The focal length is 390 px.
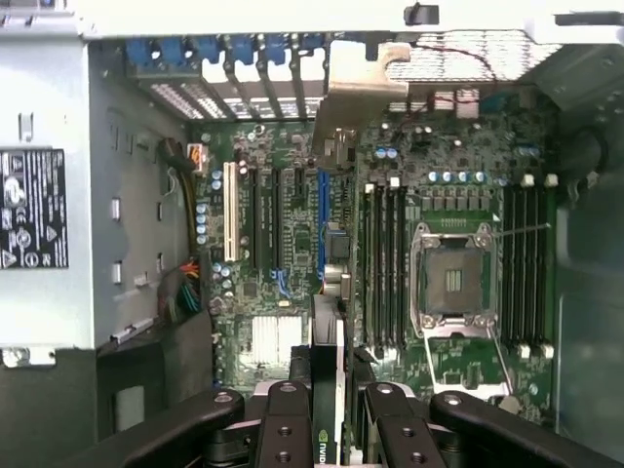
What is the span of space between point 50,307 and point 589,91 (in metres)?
0.356

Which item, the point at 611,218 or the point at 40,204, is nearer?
the point at 40,204

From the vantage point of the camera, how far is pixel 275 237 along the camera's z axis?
342 millimetres

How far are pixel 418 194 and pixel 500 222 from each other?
0.253 ft

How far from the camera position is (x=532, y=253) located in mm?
338

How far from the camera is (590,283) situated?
0.974 feet

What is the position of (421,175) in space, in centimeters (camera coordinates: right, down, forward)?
(9.8, -5.5, 34.0)

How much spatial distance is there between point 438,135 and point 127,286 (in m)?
0.277

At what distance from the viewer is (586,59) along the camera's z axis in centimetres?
23.4

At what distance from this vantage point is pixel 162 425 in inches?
3.37

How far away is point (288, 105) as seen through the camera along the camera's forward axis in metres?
0.302

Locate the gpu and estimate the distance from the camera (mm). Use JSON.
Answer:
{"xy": [329, 337], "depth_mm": 131}

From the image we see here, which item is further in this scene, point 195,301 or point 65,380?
point 195,301

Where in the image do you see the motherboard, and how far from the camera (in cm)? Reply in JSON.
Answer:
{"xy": [263, 196], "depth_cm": 34.5}

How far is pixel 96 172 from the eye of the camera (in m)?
0.207

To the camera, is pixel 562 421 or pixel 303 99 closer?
pixel 303 99

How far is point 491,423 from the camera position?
89 mm

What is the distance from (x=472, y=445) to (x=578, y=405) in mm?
295

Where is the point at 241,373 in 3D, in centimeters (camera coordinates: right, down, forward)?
(-6.4, 12.3, 34.9)
